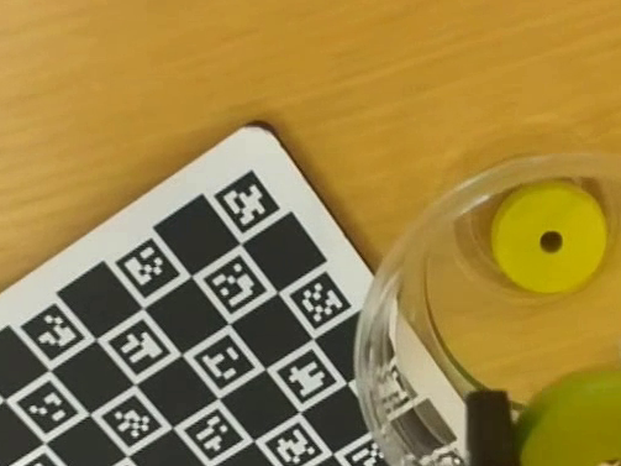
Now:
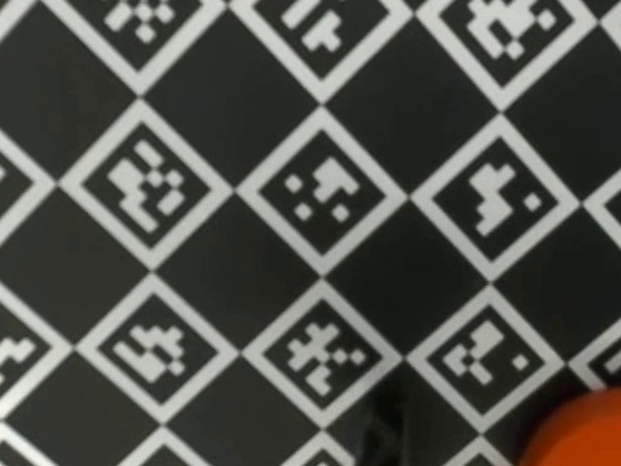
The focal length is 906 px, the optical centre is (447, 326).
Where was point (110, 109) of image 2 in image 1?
[113, 460]
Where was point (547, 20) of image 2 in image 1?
[311, 452]
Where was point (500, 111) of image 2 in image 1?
out of view
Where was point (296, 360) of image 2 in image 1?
out of view
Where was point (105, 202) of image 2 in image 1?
out of view
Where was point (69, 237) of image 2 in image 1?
out of view
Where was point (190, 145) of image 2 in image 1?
out of view
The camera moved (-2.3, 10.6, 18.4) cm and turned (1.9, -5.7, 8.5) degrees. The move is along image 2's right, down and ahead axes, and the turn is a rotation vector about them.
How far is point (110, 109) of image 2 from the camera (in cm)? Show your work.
Same point in image 1: (113, 460)
Lens distortion: small
Without the rotation = (113, 460) rotated by (-1.9, 5.7, -8.5) degrees = (235, 527)
Parallax in y = 527 - 109 = 418 px
Pixels from centre = 527 - 326 = 201 px
Depth = (focal length × move down - pixels from centre × move ahead) / parallax = (906 × 10.6 - 201 × 18.4) / 418 = (9603.6 - 3698.4) / 418 = 5905.2 / 418 = 14.1 cm
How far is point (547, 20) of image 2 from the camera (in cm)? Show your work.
Same point in image 1: (311, 452)
Lens distortion: small
Without the rotation = (311, 452) rotated by (-1.9, 5.7, -8.5) degrees = (423, 493)
Parallax in y = 493 - 20 = 473 px
Pixels from centre = 493 - 326 = 167 px
Depth = (focal length × move down - pixels from centre × move ahead) / parallax = (906 × 10.6 - 167 × 18.4) / 473 = (9603.6 - 3072.8) / 473 = 6530.8 / 473 = 13.8 cm
